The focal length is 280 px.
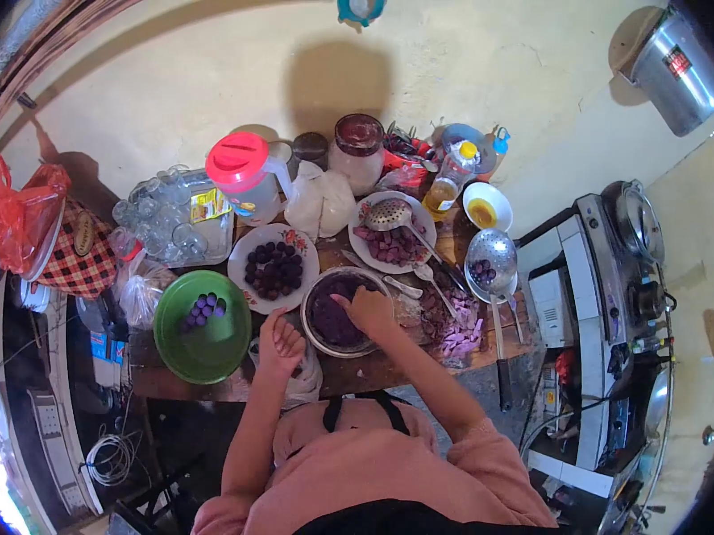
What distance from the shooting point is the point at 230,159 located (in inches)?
17.42

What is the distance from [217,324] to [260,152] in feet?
1.305

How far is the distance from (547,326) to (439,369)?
4.724 ft

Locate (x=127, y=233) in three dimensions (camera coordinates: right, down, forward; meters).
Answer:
(-0.571, -0.086, 0.506)

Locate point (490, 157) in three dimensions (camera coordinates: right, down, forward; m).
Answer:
(0.349, -0.284, 0.610)

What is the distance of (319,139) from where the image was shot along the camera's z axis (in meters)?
0.600

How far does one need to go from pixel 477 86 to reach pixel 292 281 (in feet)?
2.034

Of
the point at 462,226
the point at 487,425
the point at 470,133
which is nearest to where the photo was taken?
the point at 487,425

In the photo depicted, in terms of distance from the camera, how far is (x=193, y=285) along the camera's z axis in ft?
1.843

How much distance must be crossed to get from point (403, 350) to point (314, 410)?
0.219 meters

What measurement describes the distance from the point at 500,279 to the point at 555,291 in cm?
103.4

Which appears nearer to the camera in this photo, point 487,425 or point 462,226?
point 487,425

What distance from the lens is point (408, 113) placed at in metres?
0.570

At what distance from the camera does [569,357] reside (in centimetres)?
122.2

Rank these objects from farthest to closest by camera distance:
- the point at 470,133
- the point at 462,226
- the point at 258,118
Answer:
the point at 462,226
the point at 470,133
the point at 258,118

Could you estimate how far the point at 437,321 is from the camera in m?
0.598

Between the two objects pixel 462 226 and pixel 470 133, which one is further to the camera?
pixel 462 226

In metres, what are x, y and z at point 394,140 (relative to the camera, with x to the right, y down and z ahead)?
(0.094, -0.310, 0.621)

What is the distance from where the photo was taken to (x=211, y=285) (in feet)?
1.911

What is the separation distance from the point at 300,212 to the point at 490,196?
509mm

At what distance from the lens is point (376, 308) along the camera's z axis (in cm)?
47.9

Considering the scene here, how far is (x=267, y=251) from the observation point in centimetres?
62.3
